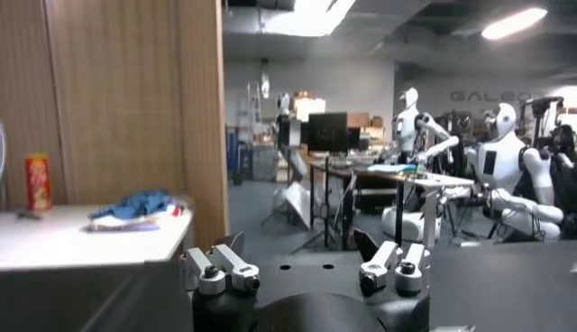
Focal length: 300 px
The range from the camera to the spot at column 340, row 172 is 2.43 metres.
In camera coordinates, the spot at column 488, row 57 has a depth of 6.46 metres.
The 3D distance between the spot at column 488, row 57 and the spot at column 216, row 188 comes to 7.52 metres.
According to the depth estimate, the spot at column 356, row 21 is 6.27 metres from the camera.
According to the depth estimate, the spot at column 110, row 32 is 1.25 metres from the camera.
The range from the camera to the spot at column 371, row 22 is 6.26 metres.
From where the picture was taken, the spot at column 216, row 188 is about 1.12 metres away.
